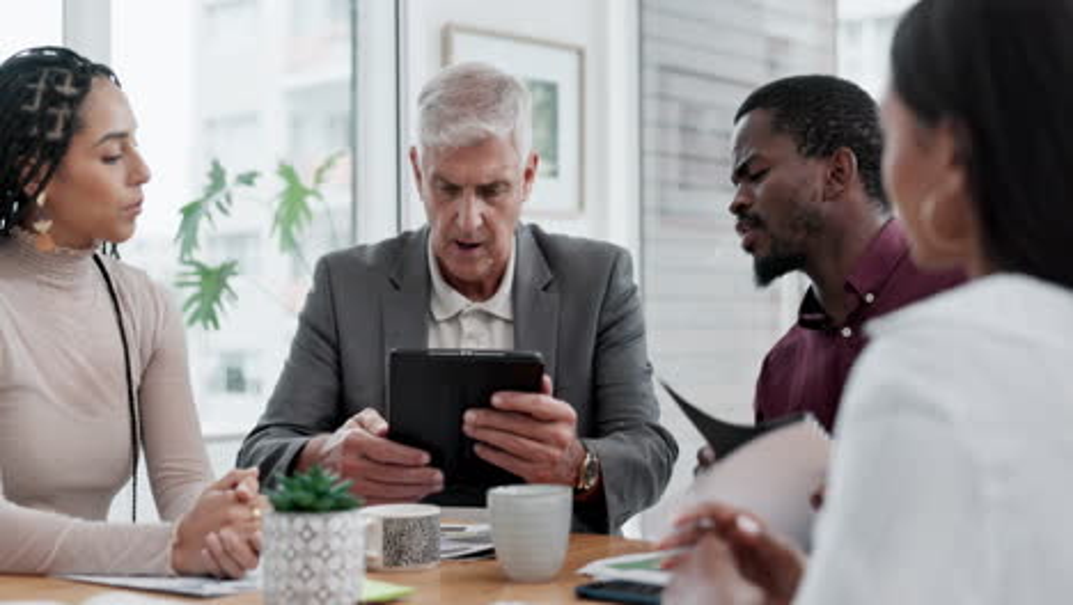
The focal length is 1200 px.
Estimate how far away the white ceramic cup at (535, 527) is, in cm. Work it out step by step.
Endpoints: (530, 484), (530, 582)
True span ≈ 12.4 cm
Span in pixels = 582 - 484 = 98 px
Depth = focal length · true span / span in pixels = 1200 · 12.4 / 98 = 151.8 cm
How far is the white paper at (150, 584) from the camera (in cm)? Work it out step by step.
Endpoints: (66, 579), (258, 578)
True span ≈ 24.1 cm
Span in pixels = √((258 - 66)² + (579 - 578)²) = 192 px
Depth = focal length · true span / span in pixels = 1200 · 24.1 / 192 = 150.6 cm
